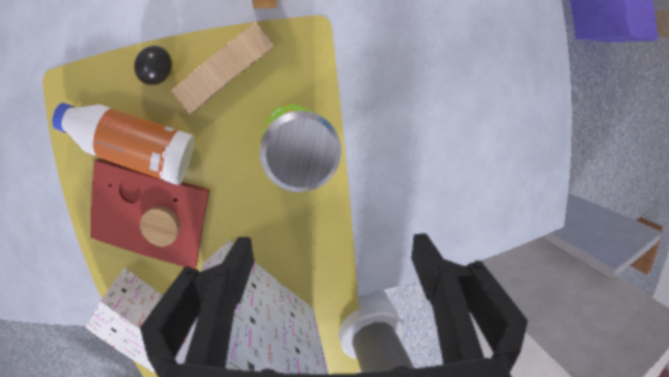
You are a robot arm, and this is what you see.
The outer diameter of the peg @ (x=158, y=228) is 4.3 cm.
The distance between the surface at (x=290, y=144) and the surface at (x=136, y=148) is 16.2 cm.
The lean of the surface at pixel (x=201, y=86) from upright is 90°.
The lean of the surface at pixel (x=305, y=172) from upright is 90°.
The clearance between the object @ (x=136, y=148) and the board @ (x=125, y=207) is 0.9 cm.
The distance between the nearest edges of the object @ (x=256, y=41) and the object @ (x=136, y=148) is 1.8 cm.
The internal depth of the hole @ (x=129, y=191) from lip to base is 0.7 cm.
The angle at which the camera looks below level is 70°.
